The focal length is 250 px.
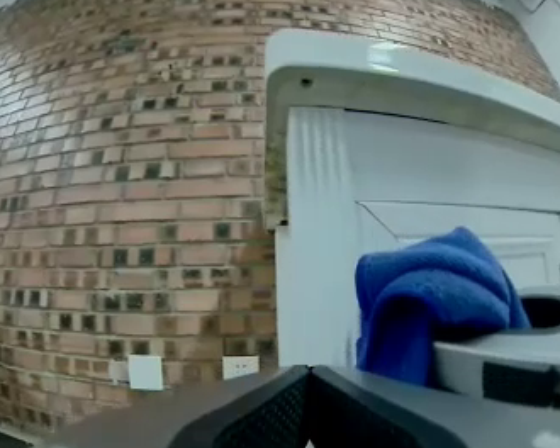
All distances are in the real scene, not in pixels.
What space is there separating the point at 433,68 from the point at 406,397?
0.25m

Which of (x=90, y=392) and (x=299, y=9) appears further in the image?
(x=299, y=9)

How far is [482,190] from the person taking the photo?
21.3cm

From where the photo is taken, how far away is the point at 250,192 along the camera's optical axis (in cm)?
69.1

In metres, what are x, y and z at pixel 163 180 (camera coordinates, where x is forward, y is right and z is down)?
(0.690, -0.327, -0.123)

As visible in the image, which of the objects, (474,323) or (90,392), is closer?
(474,323)

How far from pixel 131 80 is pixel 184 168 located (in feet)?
1.45

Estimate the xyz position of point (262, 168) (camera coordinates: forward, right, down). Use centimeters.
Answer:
(71.2, -5.1, -15.5)

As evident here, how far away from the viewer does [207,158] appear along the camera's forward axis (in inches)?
28.07

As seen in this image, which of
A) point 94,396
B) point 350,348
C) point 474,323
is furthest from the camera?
point 94,396

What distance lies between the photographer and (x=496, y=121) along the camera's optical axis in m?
0.22

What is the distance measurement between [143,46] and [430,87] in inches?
42.54

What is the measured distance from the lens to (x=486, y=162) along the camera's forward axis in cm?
22.3

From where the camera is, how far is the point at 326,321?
17.4 centimetres

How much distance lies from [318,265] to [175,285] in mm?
536

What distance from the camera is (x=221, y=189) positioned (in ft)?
2.27

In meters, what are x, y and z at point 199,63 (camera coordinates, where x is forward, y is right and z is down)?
(0.810, -0.288, -0.563)

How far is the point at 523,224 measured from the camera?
20.9 centimetres

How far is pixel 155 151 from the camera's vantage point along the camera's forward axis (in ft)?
2.34

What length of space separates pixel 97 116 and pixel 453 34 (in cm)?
163.0

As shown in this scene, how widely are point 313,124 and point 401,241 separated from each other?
0.12 meters

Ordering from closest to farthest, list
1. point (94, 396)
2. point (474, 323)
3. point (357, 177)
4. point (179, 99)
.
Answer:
1. point (474, 323)
2. point (357, 177)
3. point (94, 396)
4. point (179, 99)

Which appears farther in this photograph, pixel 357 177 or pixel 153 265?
pixel 153 265
